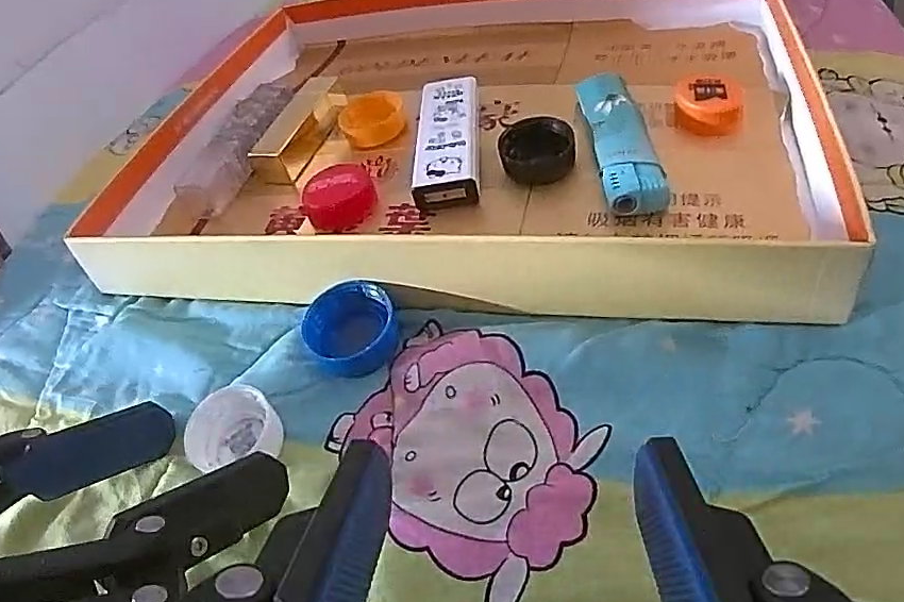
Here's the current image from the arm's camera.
1. Would the blue cap at 350,328 be too wide to fit between fingers spread 2.2 inches apart?
No
2. Is the red cap at 338,198 located up or down from the blue cap at 350,328, as seen in the picture?
Up
